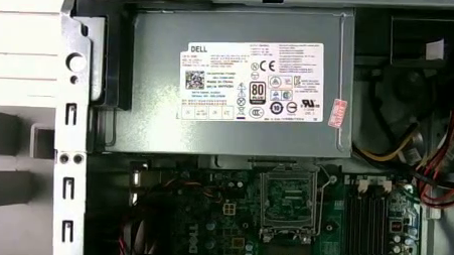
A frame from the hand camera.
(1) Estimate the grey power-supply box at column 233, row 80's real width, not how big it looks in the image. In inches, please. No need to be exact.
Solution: about 3in
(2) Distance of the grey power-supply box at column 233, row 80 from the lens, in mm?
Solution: about 216mm
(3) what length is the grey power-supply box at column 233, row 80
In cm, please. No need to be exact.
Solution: about 12cm
